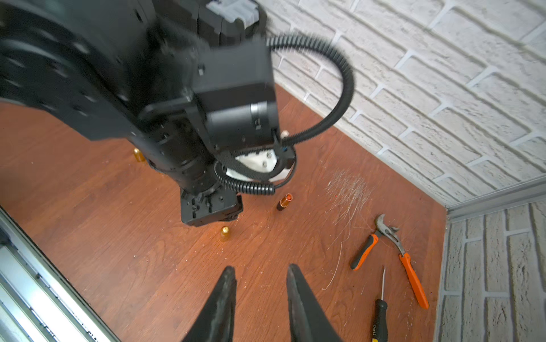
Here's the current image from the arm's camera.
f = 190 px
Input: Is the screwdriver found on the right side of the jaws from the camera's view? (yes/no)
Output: Yes.
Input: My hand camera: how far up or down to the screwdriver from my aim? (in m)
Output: Nudge it 0.352 metres down.
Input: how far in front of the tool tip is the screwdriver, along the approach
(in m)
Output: The screwdriver is 0.153 metres ahead.
